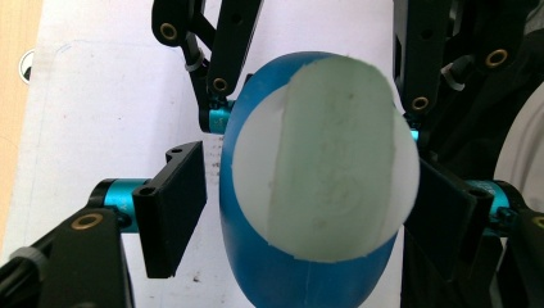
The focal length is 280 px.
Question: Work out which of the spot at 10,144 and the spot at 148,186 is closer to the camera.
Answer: The spot at 148,186

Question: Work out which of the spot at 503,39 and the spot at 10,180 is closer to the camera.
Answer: The spot at 503,39

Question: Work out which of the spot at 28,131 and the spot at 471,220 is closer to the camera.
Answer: The spot at 471,220

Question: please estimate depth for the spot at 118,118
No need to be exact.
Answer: 36 centimetres

